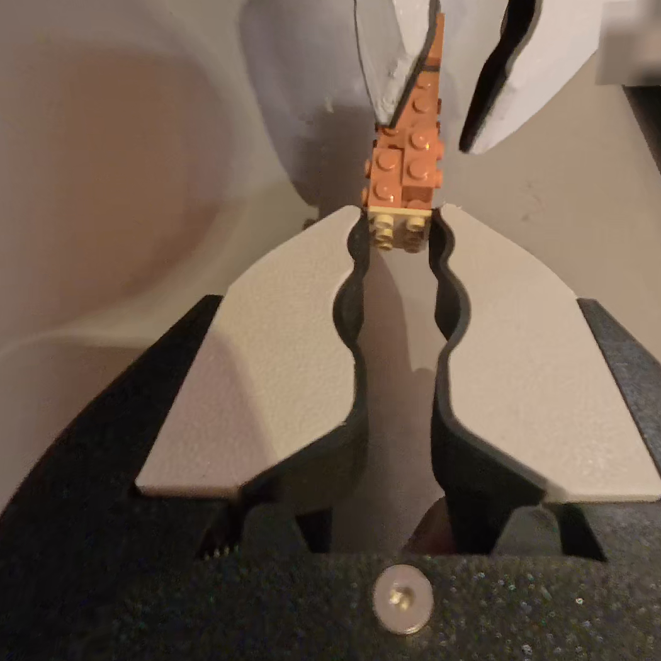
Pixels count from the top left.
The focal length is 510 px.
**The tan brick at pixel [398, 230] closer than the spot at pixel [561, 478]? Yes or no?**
no

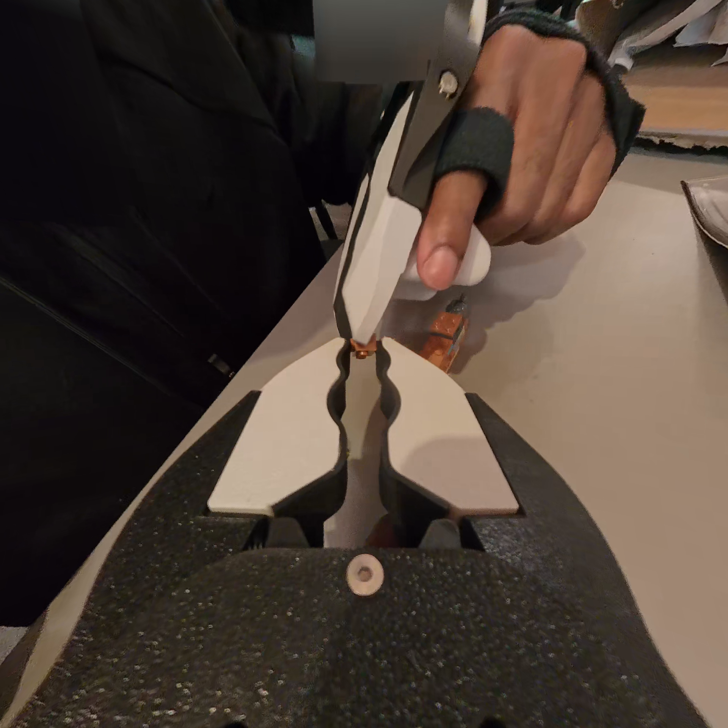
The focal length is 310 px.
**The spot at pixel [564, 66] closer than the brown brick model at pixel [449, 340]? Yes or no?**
yes

